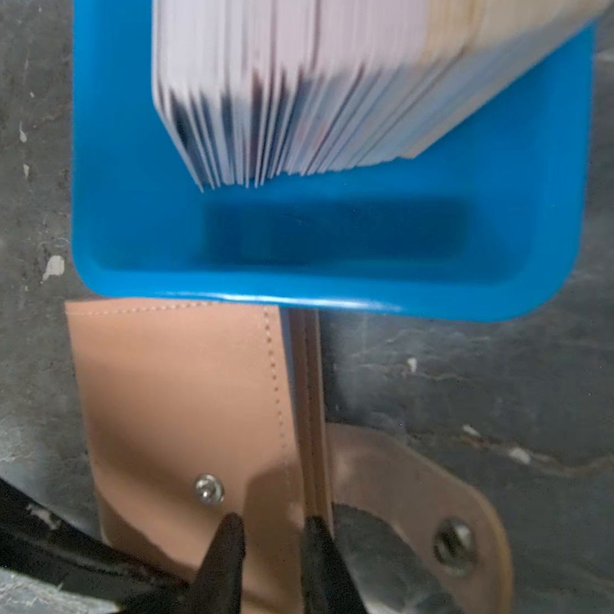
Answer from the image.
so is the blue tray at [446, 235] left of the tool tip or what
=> No
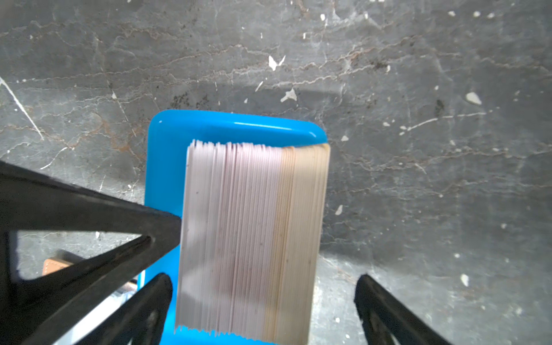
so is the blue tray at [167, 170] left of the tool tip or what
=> Yes
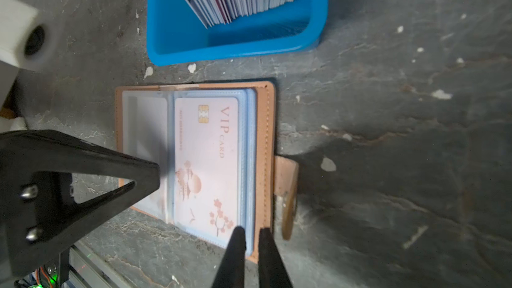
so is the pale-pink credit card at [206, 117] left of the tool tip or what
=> Yes
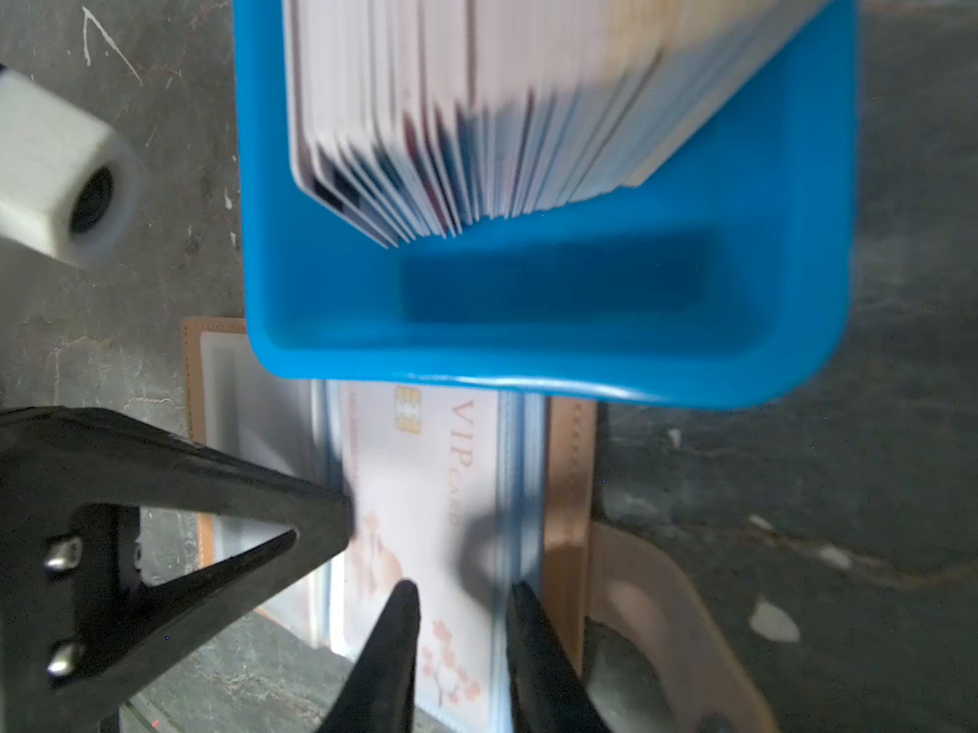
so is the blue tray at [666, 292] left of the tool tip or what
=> No
